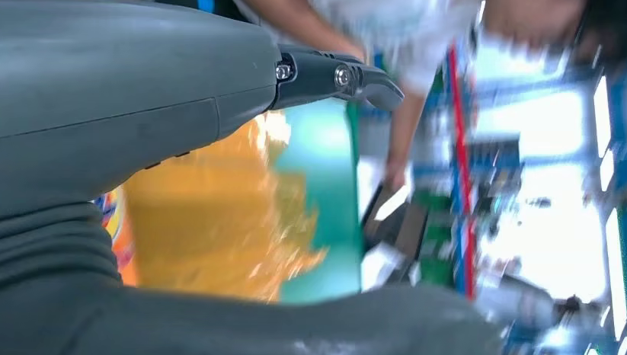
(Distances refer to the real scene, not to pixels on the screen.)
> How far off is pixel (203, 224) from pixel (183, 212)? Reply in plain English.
Around 2.9 centimeters, point to point.
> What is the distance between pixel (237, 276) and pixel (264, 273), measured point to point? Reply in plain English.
Close to 5.3 centimeters.
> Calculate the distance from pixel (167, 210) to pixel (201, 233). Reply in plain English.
The distance is about 4.8 centimeters.
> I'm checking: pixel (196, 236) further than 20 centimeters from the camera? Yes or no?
yes
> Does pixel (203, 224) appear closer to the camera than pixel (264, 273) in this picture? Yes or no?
yes
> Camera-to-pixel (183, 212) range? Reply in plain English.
It's roughly 32.0 centimeters from the lens.
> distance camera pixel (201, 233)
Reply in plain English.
Its depth is about 33.9 centimeters.
